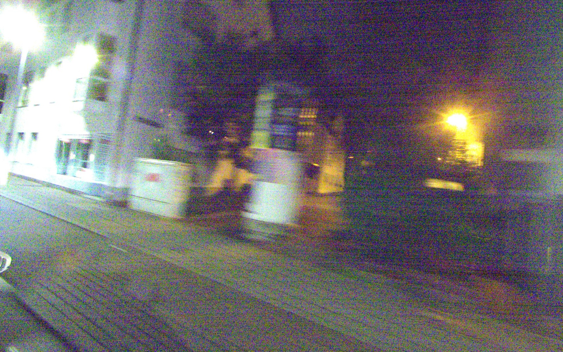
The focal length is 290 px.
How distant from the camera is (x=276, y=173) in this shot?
751 centimetres

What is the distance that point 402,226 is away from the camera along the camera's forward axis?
16.3ft

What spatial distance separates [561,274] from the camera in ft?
12.2

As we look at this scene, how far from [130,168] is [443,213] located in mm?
9591

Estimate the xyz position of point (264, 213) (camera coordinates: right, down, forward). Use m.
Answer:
(-0.47, 0.74, 7.50)

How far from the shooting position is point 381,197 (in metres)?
5.13

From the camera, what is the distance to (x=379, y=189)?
5284 mm

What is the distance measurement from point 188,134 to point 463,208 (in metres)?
9.25

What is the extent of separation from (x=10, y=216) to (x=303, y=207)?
10547mm

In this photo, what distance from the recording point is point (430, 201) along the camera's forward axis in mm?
4829

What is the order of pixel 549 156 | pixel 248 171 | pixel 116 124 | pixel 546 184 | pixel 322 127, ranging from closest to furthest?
pixel 549 156, pixel 546 184, pixel 116 124, pixel 248 171, pixel 322 127

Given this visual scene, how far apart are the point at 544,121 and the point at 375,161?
2540mm

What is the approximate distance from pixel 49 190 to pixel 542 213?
15.2 m

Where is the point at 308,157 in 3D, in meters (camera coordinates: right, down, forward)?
(2.46, -2.48, 27.96)

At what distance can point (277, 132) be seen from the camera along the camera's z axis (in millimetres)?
7549

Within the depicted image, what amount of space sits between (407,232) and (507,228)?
257 cm

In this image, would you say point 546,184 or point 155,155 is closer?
point 546,184

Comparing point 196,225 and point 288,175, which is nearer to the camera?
point 288,175

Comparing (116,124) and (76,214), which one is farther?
(116,124)

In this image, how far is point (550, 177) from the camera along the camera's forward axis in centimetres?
458

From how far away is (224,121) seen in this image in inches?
465

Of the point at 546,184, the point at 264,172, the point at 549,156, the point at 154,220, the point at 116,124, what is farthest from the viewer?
the point at 116,124

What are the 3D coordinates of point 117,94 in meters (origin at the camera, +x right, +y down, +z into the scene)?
(-5.92, -3.07, 10.37)
